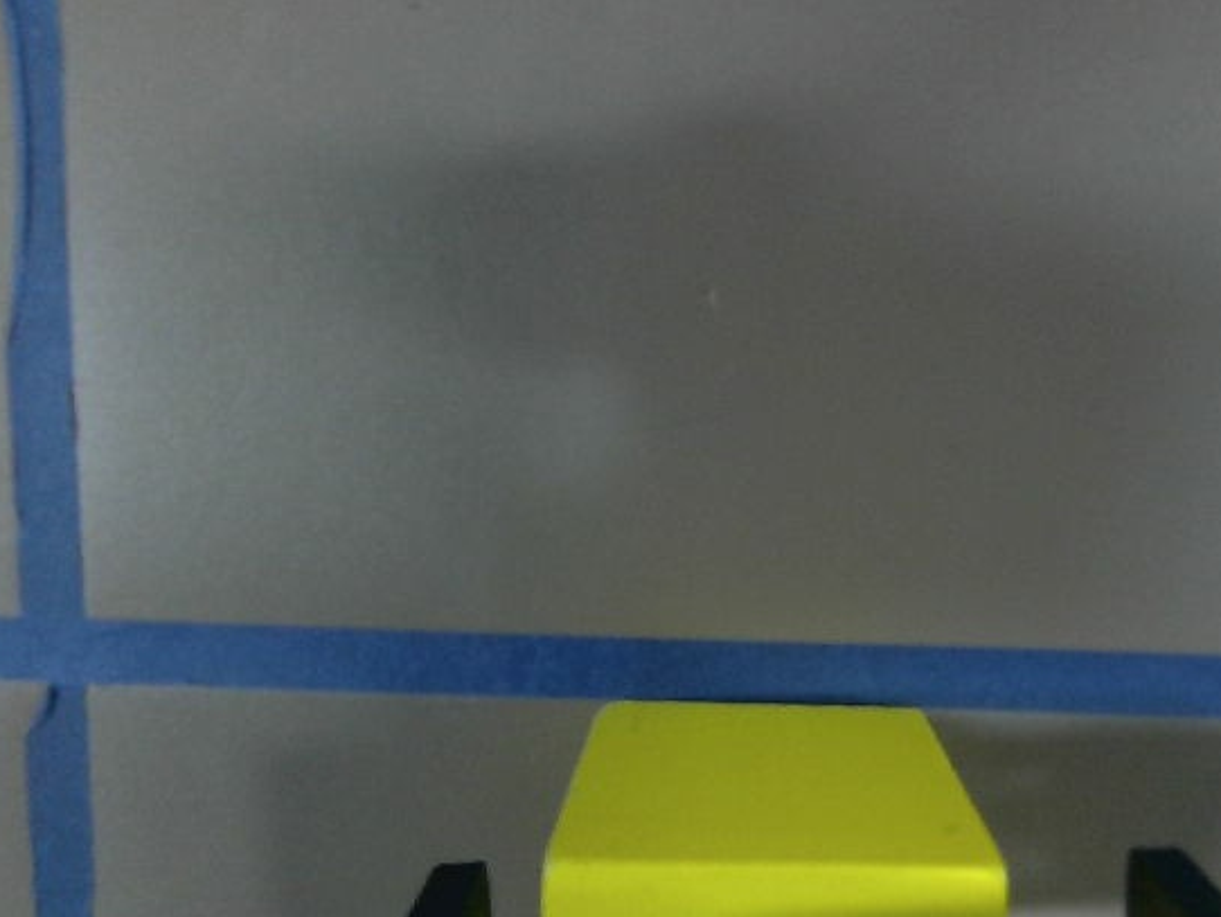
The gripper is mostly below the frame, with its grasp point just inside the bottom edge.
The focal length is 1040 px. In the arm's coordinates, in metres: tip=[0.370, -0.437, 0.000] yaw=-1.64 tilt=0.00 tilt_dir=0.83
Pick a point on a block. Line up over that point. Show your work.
Block: at (771, 873)
Going straight down, the gripper lands at: (799, 867)
Error right in the image ≈ -0.006 m
Error up in the image ≈ 0.025 m
Image right, in the arm's axes = (cos(yaw), sin(yaw)) = (cos(-1.64), sin(-1.64)) = (-0.069, -0.998)
Image up, in the arm's axes = (-sin(yaw), cos(yaw)) = (0.998, -0.069)
Move = error right × image right + error up × image up = -0.006 × (-0.069, -0.998) + 0.025 × (0.998, -0.069) = (0.025, 0.004) m
New position = tip + move = (0.370, -0.437) + (0.025, 0.004) = (0.395, -0.433) m
Distance to move = √(0.025² + 0.004²) = 0.025 m
Lined up to begin with (within 0.02 m)? 0.025 ≥ 0.02, so no
